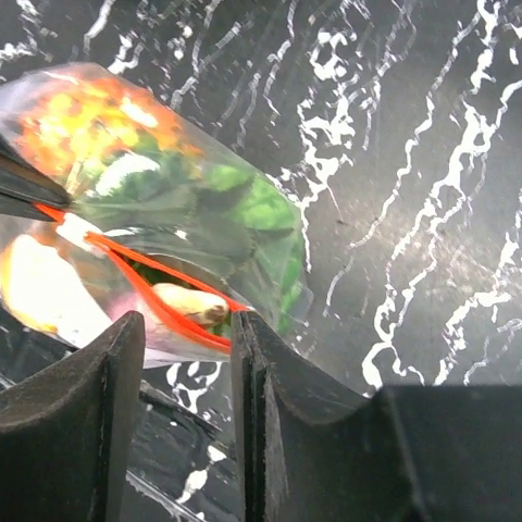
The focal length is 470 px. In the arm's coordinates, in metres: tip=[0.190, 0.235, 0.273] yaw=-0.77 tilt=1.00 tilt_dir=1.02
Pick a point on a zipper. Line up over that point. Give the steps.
Zipper: at (169, 313)
Spot straight below the gripper: (218, 317)
Error right in the image ~ -0.016 m
Error up in the image ~ 0.002 m
Image right, in the arm's axes = (cos(yaw), sin(yaw)) = (cos(-0.77), sin(-0.77)) = (0.718, -0.696)
Image up, in the arm's axes = (-sin(yaw), cos(yaw)) = (0.696, 0.718)
Move = error right * image right + error up * image up = -0.016 * (0.718, -0.696) + 0.002 * (0.696, 0.718) = (-0.010, 0.013) m
Goal = tip + move = (0.190, 0.235) + (-0.010, 0.013) = (0.180, 0.248) m
Length of the move = sqrt((-0.010)**2 + 0.013**2) = 0.016 m
Lined up before moving (within 0.02 m)? 0.016 < 0.02, so yes
